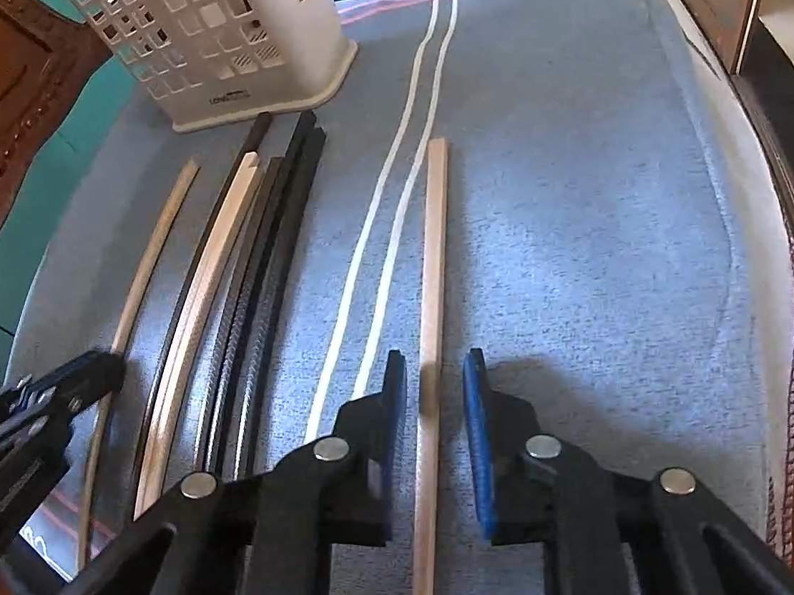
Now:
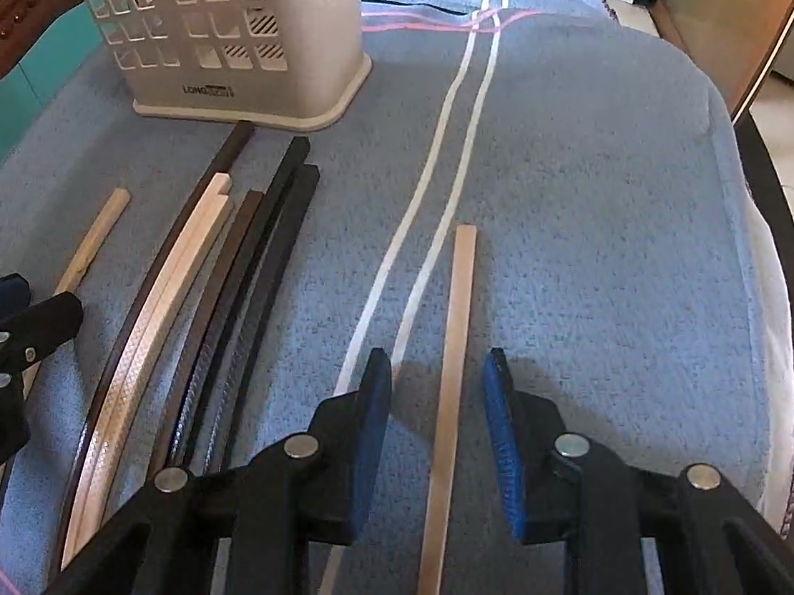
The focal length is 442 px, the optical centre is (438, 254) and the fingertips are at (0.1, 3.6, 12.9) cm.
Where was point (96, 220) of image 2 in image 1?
[160, 218]
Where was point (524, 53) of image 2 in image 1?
[477, 3]
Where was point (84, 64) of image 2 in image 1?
[125, 106]
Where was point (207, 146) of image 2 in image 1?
[236, 139]
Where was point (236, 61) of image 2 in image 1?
[244, 67]
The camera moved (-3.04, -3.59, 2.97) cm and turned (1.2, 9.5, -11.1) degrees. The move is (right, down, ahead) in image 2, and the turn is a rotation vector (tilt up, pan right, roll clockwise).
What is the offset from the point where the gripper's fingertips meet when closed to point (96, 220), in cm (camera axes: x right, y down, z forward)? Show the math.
Same point in image 1: (160, 218)
Lens distortion: too large to triangulate
Estimated depth ≈ 15.0 cm
Right of the camera ≈ -14.9 cm
Down from the camera ≈ -1.5 cm
Offset = (right, down, depth) - fingertips = (-14.9, -1.5, 15.0) - (0.1, 3.6, 12.9) = (-15.0, -5.1, 2.1) cm
Between the fingers? no
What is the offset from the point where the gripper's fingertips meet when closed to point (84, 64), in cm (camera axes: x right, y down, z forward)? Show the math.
Same point in image 1: (125, 106)
Lens distortion: too large to triangulate
Estimated depth ≈ 18.3 cm
Right of the camera ≈ -21.4 cm
Down from the camera ≈ -11.4 cm
Offset = (right, down, depth) - fingertips = (-21.4, -11.4, 18.3) - (0.1, 3.6, 12.9) = (-21.5, -15.0, 5.4) cm
Between the fingers? no
